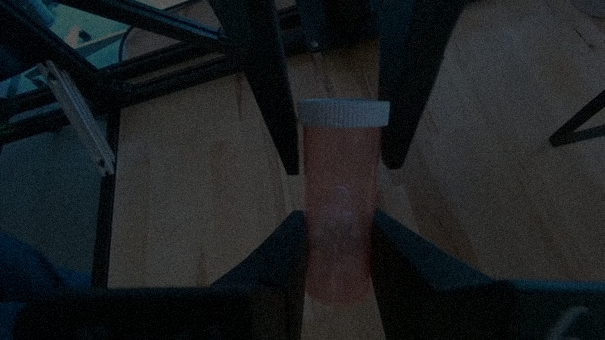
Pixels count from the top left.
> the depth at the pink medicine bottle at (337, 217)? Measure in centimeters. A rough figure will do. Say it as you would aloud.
nine centimetres
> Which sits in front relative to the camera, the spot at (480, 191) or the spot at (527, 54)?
the spot at (480, 191)
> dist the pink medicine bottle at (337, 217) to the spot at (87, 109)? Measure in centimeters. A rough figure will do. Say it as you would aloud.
forty-four centimetres
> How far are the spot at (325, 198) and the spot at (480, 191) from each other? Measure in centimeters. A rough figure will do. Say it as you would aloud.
twenty-eight centimetres
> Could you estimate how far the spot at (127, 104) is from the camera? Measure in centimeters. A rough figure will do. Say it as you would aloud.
forty-five centimetres
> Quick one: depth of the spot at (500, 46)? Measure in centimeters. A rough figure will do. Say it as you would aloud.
thirty-seven centimetres
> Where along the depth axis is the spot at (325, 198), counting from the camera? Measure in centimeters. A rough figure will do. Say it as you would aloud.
nine centimetres
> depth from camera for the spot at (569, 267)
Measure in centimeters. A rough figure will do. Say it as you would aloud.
twenty-seven centimetres
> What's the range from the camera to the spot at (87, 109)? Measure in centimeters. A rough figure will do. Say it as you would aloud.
forty centimetres
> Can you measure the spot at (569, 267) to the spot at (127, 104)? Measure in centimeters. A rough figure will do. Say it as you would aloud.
fifty-seven centimetres
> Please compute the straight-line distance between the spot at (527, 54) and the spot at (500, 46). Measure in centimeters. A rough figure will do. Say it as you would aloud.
three centimetres
